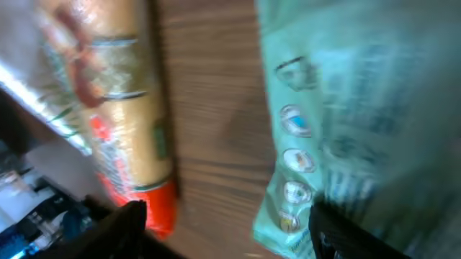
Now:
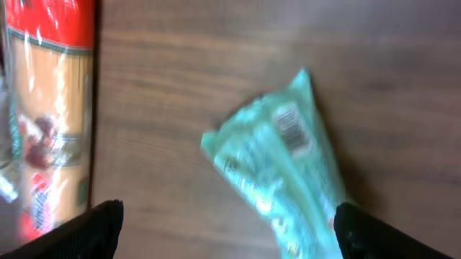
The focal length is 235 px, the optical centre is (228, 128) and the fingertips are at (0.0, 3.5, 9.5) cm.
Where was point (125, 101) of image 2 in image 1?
out of view
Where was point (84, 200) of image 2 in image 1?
[166, 155]
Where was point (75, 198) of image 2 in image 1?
[154, 150]
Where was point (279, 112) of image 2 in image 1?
out of view
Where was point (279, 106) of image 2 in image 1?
out of view
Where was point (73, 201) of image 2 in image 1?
[152, 155]
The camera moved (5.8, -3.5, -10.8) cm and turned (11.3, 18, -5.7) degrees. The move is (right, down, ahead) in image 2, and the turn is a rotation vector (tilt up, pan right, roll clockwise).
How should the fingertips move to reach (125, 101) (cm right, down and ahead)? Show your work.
Match in image 1: out of view, so can't triangulate
Estimated depth ≈ 20.0 cm
Right of the camera = (x - centre x) · depth / focal length = (125 - 228) · 20.0 / 235 = -8.8 cm
Down from the camera = (y - centre y) · depth / focal length = (101 - 128) · 20.0 / 235 = -2.3 cm
From the fingertips = (right, down, depth) - fingertips = (-8.8, -2.3, 20.0) - (0.0, 3.5, 9.5) = (-8.8, -5.8, 10.5) cm
If I closed now, would that point be between the fingertips? no
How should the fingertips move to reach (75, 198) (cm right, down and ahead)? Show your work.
Match in image 1: (154, 150)
Lens distortion: small
Corrected for the turn = (154, 150) rotated by (-11.3, -18, 5.7) degrees = (50, 193)
Parallax in x = 50 - 75 = -25 px
Pixels from centre = 50 - 228 = -178 px
Depth = (focal length · move right - pixels from centre · move ahead) / parallax = (235 · 5.8 - (-178) · (-10.8)) / (-25) = (1363 - 1922.4) / (-25) = -559.4 / (-25) = 22.4 cm
Right of the camera ≈ -14.7 cm
Down from the camera ≈ 6.8 cm
From the fingertips = (right, down, depth) - fingertips = (-14.7, 6.8, 22.4) - (0.0, 3.5, 9.5) = (-14.7, 3.3, 12.9) cm
If I closed now, would that point be between the fingertips? no
